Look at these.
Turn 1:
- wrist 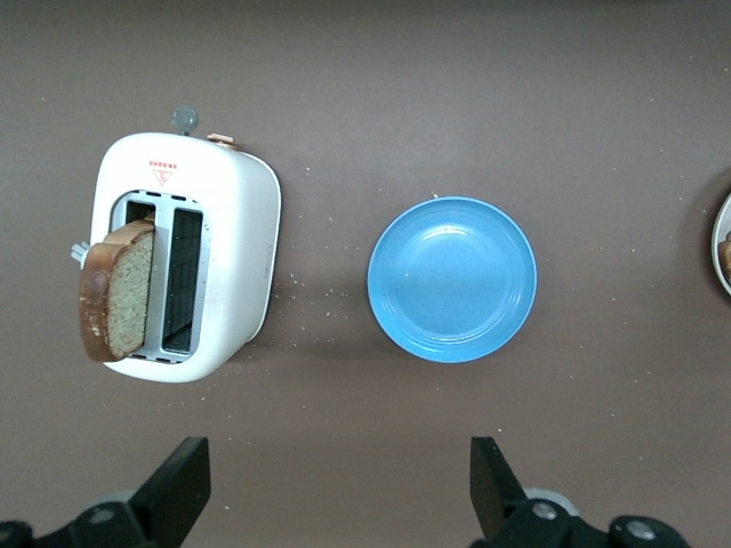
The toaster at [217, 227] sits 37.6 cm from the camera.
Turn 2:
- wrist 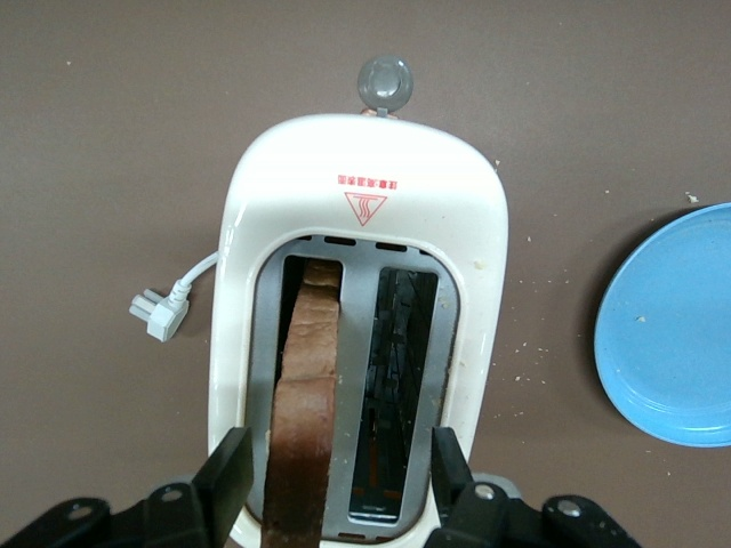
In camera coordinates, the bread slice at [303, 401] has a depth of 13.8 cm.
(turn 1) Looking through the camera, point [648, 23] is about 49.9 cm away.
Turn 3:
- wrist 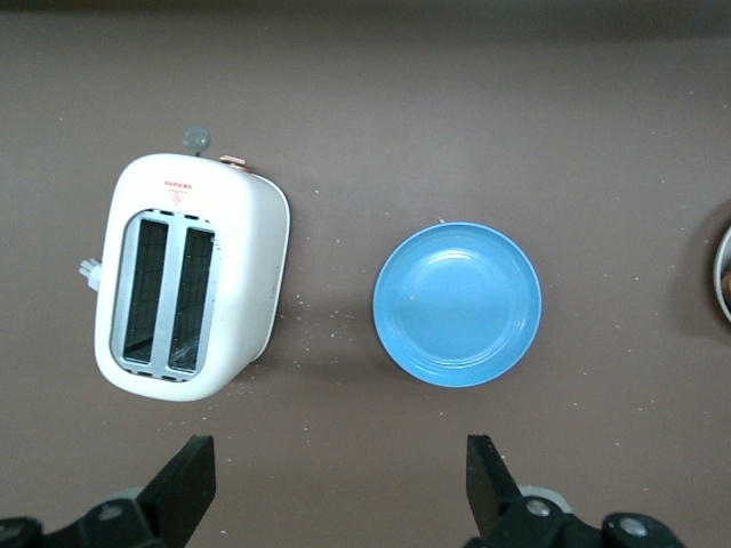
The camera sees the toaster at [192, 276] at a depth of 41.0 cm.
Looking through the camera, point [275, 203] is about 46.6 cm away.
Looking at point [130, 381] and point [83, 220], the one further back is point [83, 220].
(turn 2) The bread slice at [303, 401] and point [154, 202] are 26.4 cm apart.
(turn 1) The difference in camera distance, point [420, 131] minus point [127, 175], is 14.9 cm.
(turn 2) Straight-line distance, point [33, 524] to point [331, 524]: 14.6 cm.
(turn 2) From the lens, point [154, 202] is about 33.7 cm away.
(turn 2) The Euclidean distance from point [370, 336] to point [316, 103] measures 20.2 cm.
